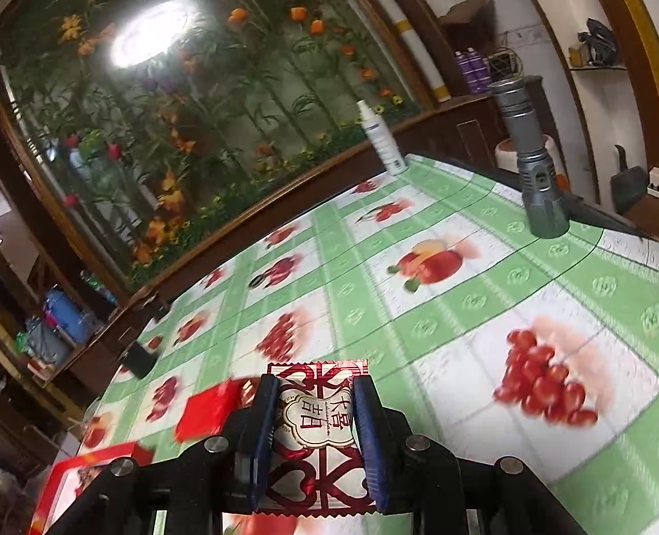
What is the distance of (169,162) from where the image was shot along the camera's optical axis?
1280 mm

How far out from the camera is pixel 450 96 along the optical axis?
1.389 metres

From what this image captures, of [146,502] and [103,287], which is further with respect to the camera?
[103,287]

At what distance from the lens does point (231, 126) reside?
129.9cm

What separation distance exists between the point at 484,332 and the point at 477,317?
0.019 meters

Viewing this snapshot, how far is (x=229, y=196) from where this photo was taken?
1.424m

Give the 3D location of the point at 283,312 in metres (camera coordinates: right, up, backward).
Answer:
(-0.060, -0.059, -0.410)

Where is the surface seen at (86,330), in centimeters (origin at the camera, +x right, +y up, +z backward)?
(-136.2, -31.4, -138.4)

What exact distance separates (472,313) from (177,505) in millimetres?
248

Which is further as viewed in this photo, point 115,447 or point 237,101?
point 237,101

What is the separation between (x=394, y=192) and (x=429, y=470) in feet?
1.825

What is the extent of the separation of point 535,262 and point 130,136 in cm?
159.4

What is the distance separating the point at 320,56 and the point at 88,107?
1.148 metres

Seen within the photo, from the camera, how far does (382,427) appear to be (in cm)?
8.4

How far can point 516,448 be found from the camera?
13.7 centimetres

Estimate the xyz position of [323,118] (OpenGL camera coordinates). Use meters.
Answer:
(-0.022, 0.693, -1.359)

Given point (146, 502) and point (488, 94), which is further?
point (488, 94)

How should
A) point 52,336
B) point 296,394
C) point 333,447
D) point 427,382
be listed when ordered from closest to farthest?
point 333,447
point 296,394
point 427,382
point 52,336

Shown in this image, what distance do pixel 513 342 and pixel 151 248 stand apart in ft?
5.219

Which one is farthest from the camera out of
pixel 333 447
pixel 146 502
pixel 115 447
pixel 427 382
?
pixel 115 447

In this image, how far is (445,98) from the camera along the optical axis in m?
1.384

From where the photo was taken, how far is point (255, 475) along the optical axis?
0.219ft

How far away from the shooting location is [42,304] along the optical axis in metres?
1.357
